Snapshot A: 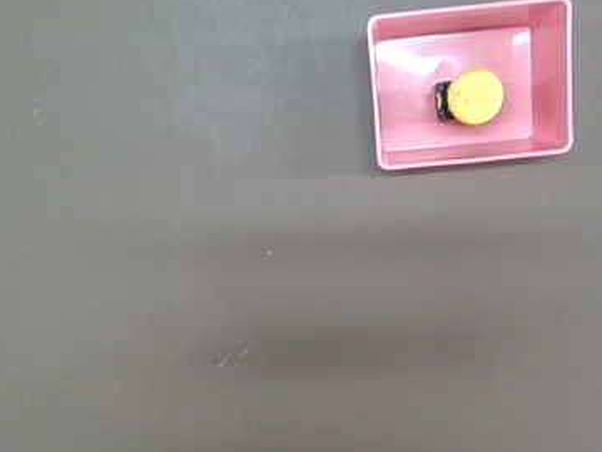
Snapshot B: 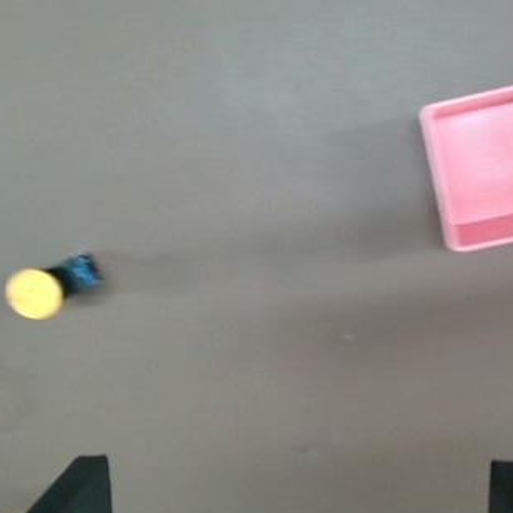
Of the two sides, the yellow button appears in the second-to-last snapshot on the right.
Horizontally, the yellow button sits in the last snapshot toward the left.
